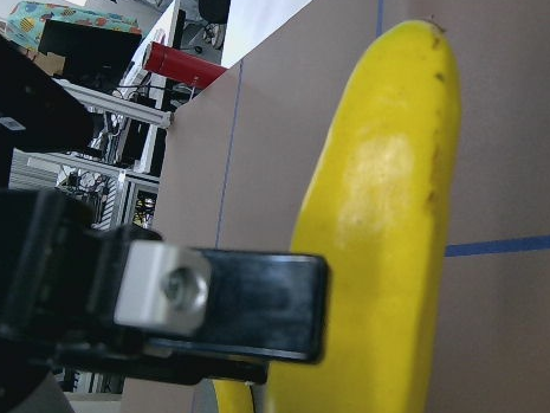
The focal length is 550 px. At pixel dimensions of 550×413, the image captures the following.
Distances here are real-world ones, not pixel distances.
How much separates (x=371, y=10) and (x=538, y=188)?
347mm

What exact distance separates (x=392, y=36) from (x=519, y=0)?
0.361 metres

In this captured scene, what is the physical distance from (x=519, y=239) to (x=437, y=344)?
0.385 ft

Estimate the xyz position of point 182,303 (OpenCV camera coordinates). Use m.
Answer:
(-0.017, 0.018, 0.104)

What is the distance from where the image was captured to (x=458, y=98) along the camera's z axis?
159 millimetres

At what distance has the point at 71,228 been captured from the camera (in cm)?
11.2

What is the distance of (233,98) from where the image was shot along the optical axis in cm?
100.3

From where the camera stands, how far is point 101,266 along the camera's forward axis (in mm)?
113

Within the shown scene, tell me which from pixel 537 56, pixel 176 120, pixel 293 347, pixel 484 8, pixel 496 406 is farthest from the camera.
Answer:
pixel 176 120

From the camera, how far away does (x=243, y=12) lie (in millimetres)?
1351

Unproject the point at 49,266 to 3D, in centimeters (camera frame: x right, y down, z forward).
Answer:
(-4.4, 1.2, 10.8)

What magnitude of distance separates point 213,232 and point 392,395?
838 mm

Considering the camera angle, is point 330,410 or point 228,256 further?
point 330,410

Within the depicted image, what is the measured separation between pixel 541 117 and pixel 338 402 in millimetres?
362

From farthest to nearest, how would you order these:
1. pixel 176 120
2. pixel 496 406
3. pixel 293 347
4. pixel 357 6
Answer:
1. pixel 176 120
2. pixel 357 6
3. pixel 496 406
4. pixel 293 347

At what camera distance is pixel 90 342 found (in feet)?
0.364

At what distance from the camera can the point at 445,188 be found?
14.4 centimetres

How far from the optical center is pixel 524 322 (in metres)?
0.399

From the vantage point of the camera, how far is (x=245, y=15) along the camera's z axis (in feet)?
4.364

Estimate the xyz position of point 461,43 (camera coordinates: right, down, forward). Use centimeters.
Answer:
(17.9, -15.6, 51.1)

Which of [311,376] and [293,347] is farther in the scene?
[311,376]

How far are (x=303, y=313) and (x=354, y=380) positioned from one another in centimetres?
4.6

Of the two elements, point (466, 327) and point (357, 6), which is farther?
point (357, 6)
